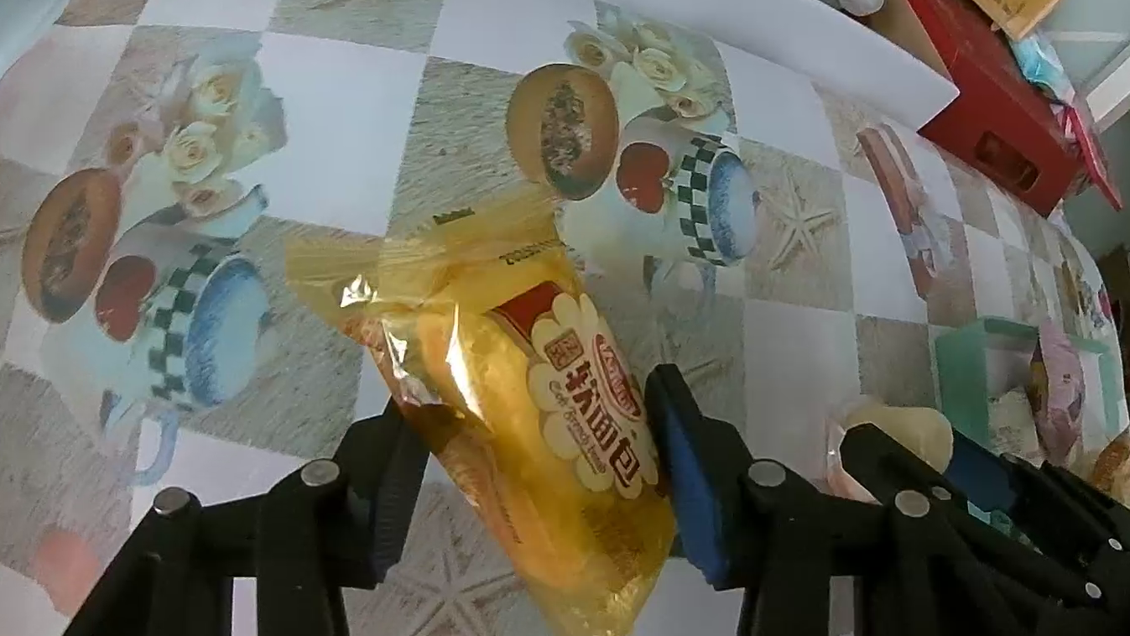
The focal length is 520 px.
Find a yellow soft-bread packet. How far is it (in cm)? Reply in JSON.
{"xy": [495, 355], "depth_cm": 8.4}
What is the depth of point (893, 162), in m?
0.23
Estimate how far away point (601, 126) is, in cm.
17.6
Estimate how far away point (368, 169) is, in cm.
15.0
